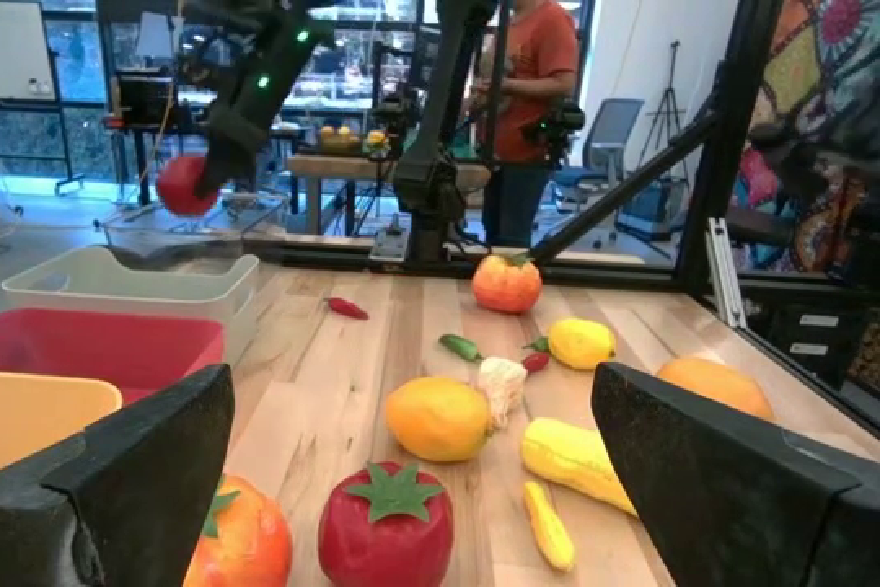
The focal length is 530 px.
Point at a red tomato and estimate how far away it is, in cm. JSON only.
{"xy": [390, 553], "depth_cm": 23.0}
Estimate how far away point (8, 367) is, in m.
0.420
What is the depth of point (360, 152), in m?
2.104
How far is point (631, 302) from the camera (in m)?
0.686
